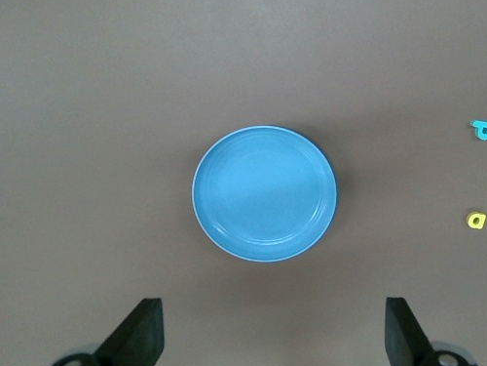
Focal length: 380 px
the blue plate at <264, 190> width, estimated:
19.8 cm
the blue plate at <264, 190> z distance from camera:
53.6 cm
